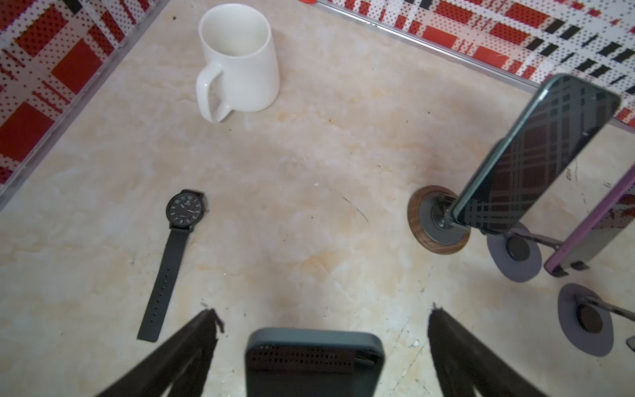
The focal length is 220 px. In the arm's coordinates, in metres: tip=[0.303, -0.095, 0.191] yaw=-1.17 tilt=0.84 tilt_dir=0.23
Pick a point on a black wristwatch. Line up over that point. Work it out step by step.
Black wristwatch: at (186, 205)
Spot straight below the gripper: (293, 298)
Offset right in the picture ≈ -0.132 m
Offset up in the picture ≈ 0.098 m
Picture right, in the arm's axes = (cos(yaw), sin(yaw)) = (cos(-1.17), sin(-1.17)) = (0.390, -0.921)
Picture up, in the arm's axes = (-sin(yaw), cos(yaw)) = (0.921, 0.390)
Move = offset right × picture right + offset up × picture up = -0.132 × (0.390, -0.921) + 0.098 × (0.921, 0.390) = (0.039, 0.160) m
New position = tip + move = (0.303, -0.095) + (0.039, 0.160) = (0.342, 0.065) m
Distance to move = √(0.039² + 0.160²) = 0.165 m
Lined up before moving (within 0.02 m)? 0.165 ≥ 0.02, so no
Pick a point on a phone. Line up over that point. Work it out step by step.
Phone: at (572, 106)
Spot straight below the gripper: (293, 298)
Offset right in the picture ≈ 0.216 m
Offset up in the picture ≈ 0.143 m
Picture right, in the arm's axes = (cos(yaw), sin(yaw)) = (cos(-1.17), sin(-1.17)) = (0.390, -0.921)
Picture up, in the arm's axes = (-sin(yaw), cos(yaw)) = (0.921, 0.390)
Move = offset right × picture right + offset up × picture up = 0.216 × (0.390, -0.921) + 0.143 × (0.921, 0.390) = (0.216, -0.143) m
New position = tip + move = (0.303, -0.095) + (0.216, -0.143) = (0.519, -0.238) m
Distance to move = √(0.216² + (-0.143)²) = 0.259 m
Lined up before moving (within 0.02 m)? 0.259 ≥ 0.02, so no
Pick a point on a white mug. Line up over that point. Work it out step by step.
White mug: at (241, 73)
Spot straight below the gripper: (293, 298)
Offset right in the picture ≈ -0.074 m
Offset up in the picture ≈ 0.231 m
Picture right, in the arm's axes = (cos(yaw), sin(yaw)) = (cos(-1.17), sin(-1.17)) = (0.390, -0.921)
Picture up, in the arm's axes = (-sin(yaw), cos(yaw)) = (0.921, 0.390)
Move = offset right × picture right + offset up × picture up = -0.074 × (0.390, -0.921) + 0.231 × (0.921, 0.390) = (0.184, 0.158) m
New position = tip + move = (0.303, -0.095) + (0.184, 0.158) = (0.487, 0.063) m
Distance to move = √(0.184² + 0.158²) = 0.243 m
Lined up before moving (within 0.02 m)? 0.243 ≥ 0.02, so no
